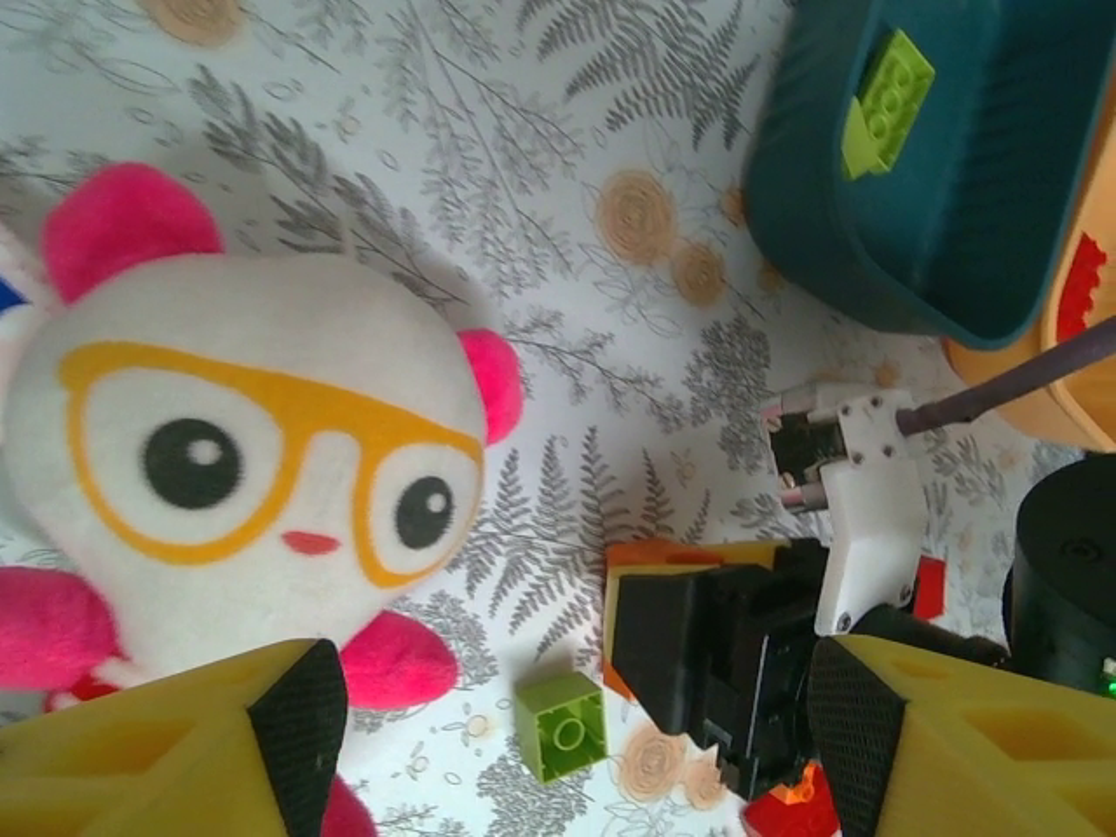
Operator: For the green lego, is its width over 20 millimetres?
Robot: Yes
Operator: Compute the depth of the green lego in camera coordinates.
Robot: ~272 millimetres
